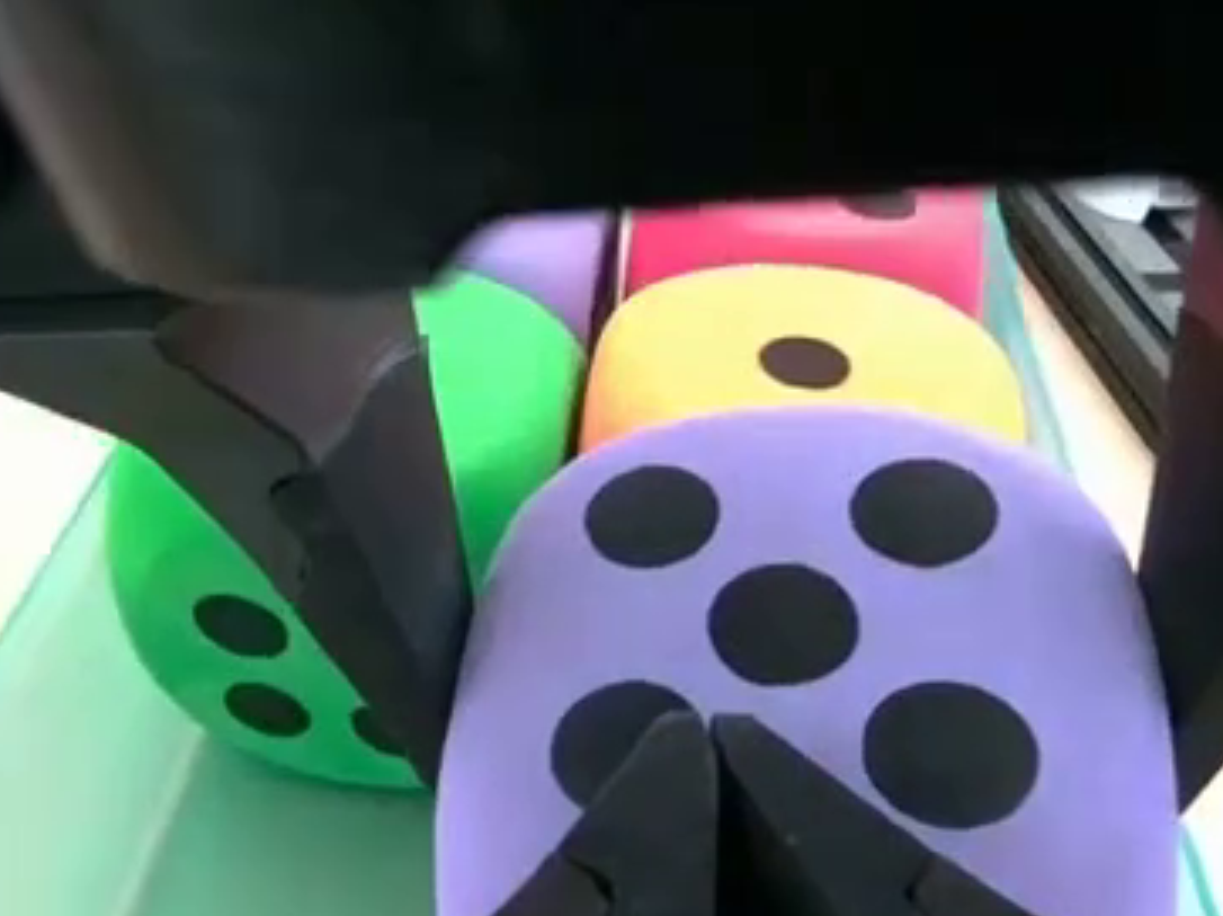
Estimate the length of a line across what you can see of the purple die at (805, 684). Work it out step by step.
Physical size ≈ 7.2 cm
Edge pixels: (465, 666), (1164, 703)
Size in the image = √((1164 − 465)² + (703 − 666)²) = 700 px
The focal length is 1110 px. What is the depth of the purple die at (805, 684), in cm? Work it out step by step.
Distance from the camera = focal length × physical size ÷ size in the image = 1110 × 7.2 ÷ 700 = 11.4 cm
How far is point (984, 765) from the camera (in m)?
0.105
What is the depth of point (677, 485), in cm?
12.4
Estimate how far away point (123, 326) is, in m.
0.086
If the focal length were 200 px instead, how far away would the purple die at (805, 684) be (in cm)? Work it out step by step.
Distance from the camera = focal length × physical size ÷ size in the image = 200 × 7.2 ÷ 700 = 2.1 cm
